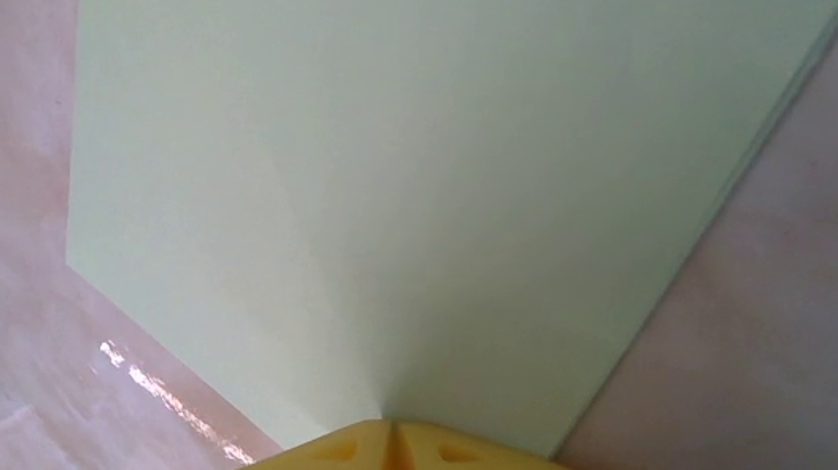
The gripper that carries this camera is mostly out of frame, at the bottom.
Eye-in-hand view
how much up/down does the arm need to go, in the tool frame, to face the paper seen at (423, 99) straight on
[centimeters] Just the number. Use signs: + is up.
5.3

What's the lateral misalignment of the paper seen at (423, 99) relative to the jaws, in centimeters? Just the number. Use signs: + is right.
0.2

